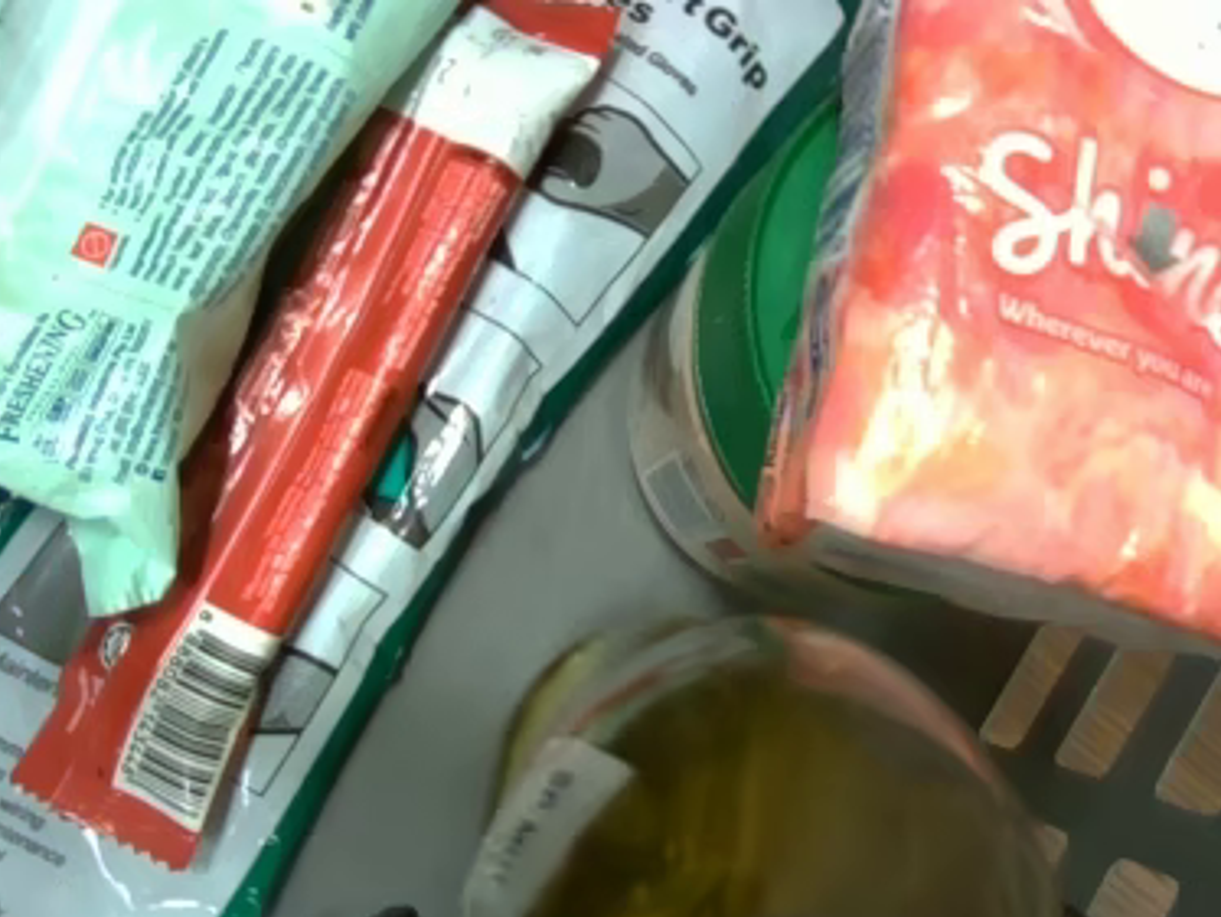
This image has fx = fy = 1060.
Q: With one ping from a sonar on the camera, would it pick up the echo off the package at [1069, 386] before the one off the barcode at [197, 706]? Answer in JSON.
A: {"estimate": "yes"}
Q: Pick the item nearer the photo's left edge: the barcode or the package? Answer in JSON.
A: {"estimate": "the barcode"}
Q: If I put my fingers on the right side of the package, from the camera's view, are they between the package and the barcode? Answer in JSON.
A: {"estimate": "no"}
Q: Would the package need a longer hook than the barcode to pull it in to the camera? Answer in JSON.
A: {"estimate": "no"}
